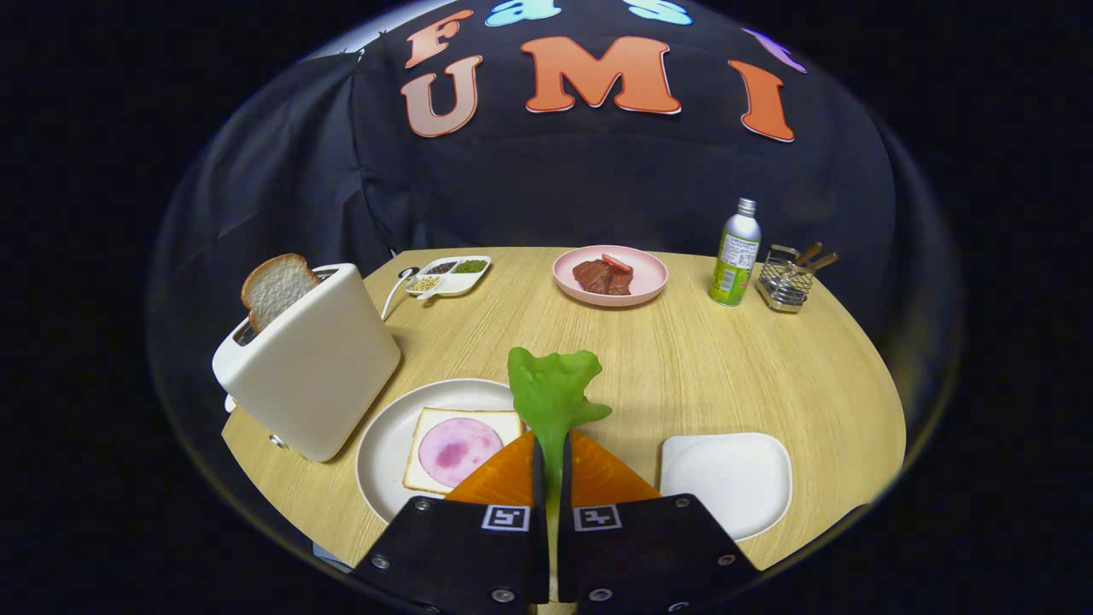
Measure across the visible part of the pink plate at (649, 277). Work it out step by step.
Real size ≈ 20.6 cm
Opposite edges: (553, 275), (668, 275)
Size in the image = 668 − 553 = 115 px
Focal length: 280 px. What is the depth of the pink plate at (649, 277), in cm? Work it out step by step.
Depth = focal length × real size ÷ size in the image = 280 × 20.6 ÷ 115 = 50.2 cm
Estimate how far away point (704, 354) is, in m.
0.32
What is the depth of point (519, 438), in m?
0.13
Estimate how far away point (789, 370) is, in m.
0.27
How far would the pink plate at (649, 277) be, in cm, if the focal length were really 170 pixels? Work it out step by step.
Depth = focal length × real size ÷ size in the image = 170 × 20.6 ÷ 115 = 30.5 cm
